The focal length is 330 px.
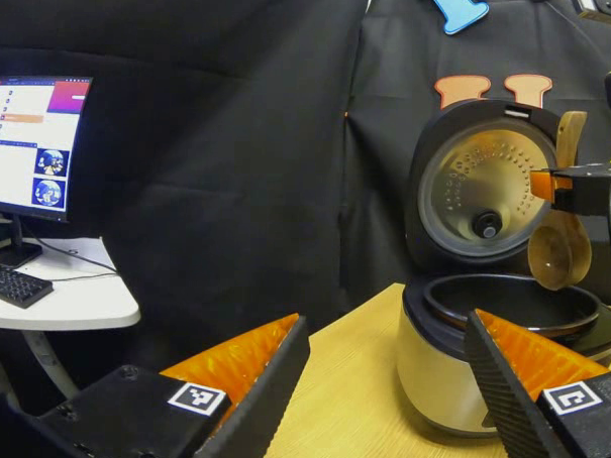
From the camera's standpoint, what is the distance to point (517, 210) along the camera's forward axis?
0.35 m

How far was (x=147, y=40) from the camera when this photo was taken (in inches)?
24.39

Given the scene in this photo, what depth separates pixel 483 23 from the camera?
64.4 centimetres

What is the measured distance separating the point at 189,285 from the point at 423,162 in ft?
2.41

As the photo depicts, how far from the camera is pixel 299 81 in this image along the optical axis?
0.84 metres

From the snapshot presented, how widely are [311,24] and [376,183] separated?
608 millimetres

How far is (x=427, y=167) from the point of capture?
325mm

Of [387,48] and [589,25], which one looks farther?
[387,48]

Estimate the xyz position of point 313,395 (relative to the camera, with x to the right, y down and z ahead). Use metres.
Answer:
(-0.006, 0.234, 0.348)

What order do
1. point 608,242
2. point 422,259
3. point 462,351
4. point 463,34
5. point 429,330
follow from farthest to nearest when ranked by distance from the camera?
1. point 463,34
2. point 608,242
3. point 422,259
4. point 429,330
5. point 462,351

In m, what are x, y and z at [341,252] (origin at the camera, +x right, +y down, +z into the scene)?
(0.109, 0.083, 0.981)

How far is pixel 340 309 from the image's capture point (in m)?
1.01

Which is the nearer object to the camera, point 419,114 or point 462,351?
point 462,351

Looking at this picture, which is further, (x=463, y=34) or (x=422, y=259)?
(x=463, y=34)

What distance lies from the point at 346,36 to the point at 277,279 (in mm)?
906

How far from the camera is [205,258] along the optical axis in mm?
844

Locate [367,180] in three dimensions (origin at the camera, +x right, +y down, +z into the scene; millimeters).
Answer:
(177, -160, 903)

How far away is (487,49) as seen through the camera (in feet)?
2.14

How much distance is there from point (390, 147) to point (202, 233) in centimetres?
57.5

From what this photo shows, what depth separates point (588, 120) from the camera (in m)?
0.47

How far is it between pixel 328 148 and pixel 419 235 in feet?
2.05

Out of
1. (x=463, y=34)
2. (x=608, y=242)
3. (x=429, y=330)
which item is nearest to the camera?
(x=429, y=330)

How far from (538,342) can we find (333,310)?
0.94 meters
